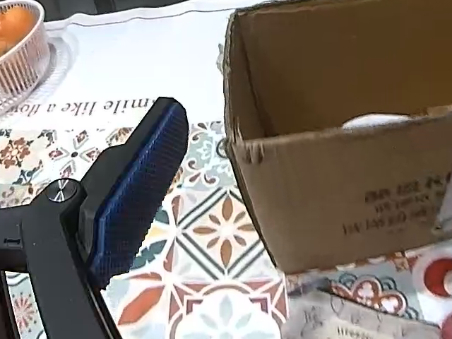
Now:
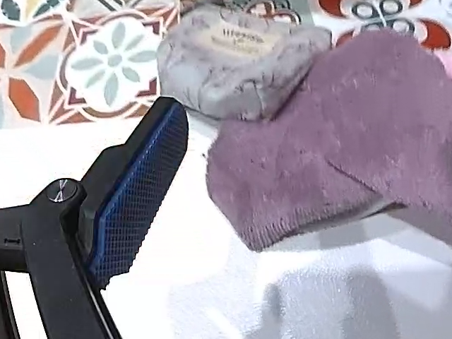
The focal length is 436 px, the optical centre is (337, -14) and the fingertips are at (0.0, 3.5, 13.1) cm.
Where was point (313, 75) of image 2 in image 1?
out of view
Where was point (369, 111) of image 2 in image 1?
out of view
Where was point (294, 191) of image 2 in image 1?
out of view
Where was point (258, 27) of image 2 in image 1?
[370, 324]
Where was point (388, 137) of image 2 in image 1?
out of view
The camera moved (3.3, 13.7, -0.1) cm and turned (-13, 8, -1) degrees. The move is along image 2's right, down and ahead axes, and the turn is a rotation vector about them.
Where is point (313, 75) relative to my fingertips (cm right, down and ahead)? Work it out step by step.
Same point in image 1: out of view, so can't triangulate
Depth ≈ 21.7 cm
Right of the camera = (x - centre x) × depth / focal length = (313 - 337) × 21.7 / 436 = -1.2 cm
Down from the camera = (y - centre y) × depth / focal length = (75 - (-14)) × 21.7 / 436 = 4.4 cm
From the fingertips = (right, down, depth) - fingertips = (-1.2, 4.4, 21.7) - (0.0, 3.5, 13.1) = (-1.2, 0.9, 8.6) cm
If I closed now, would that point be between the fingertips? no
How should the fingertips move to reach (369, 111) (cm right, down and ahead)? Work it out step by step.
Same point in image 1: out of view, so can't triangulate
Depth ≈ 17.9 cm
Right of the camera ≈ 1.3 cm
Down from the camera ≈ 5.3 cm
From the fingertips = (right, down, depth) - fingertips = (1.3, 5.3, 17.9) - (0.0, 3.5, 13.1) = (1.3, 1.8, 4.8) cm
If I closed now, would that point be between the fingertips? no
